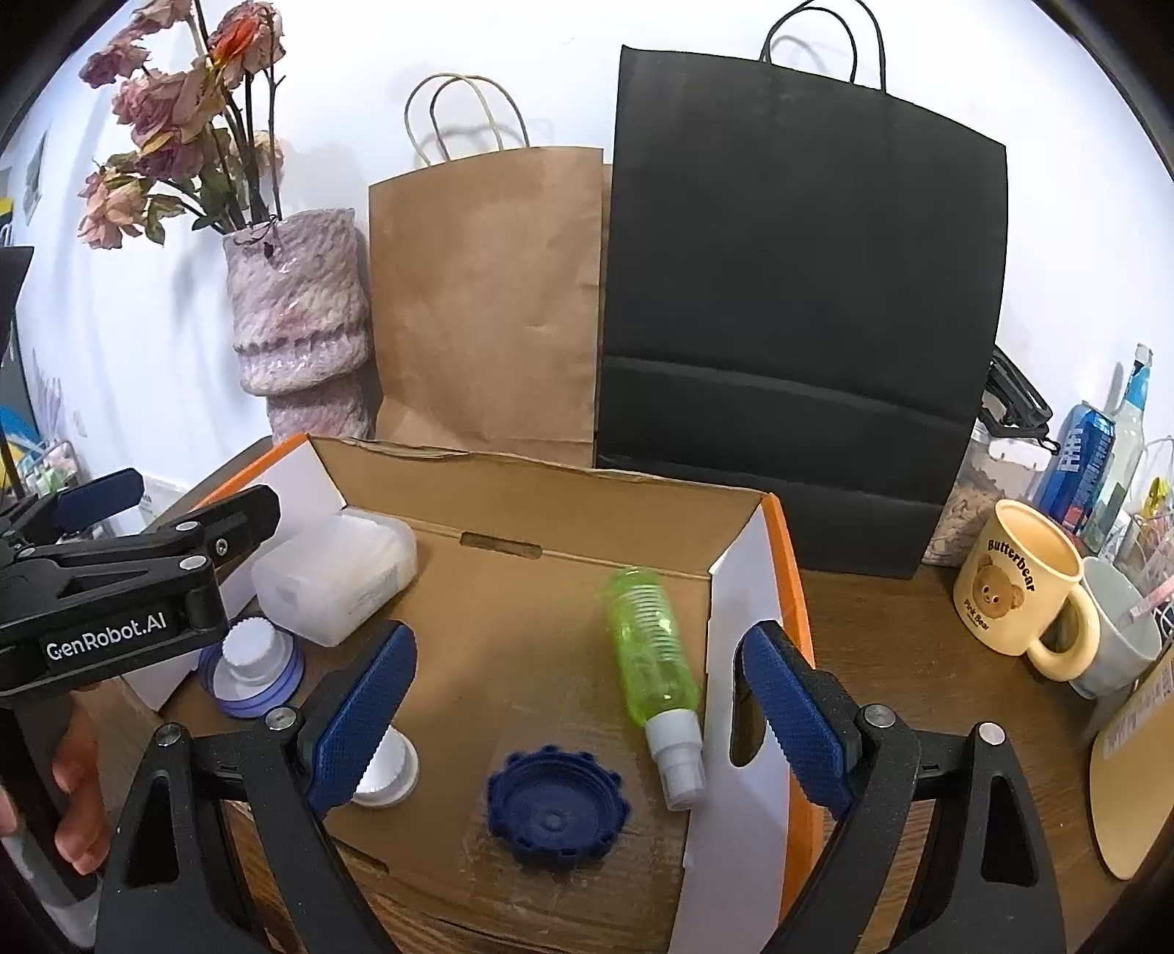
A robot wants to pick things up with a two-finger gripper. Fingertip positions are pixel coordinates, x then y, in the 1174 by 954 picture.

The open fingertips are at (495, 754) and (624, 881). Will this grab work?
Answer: Yes

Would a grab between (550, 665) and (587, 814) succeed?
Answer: No

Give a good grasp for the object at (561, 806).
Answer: [[508, 753], [610, 881]]

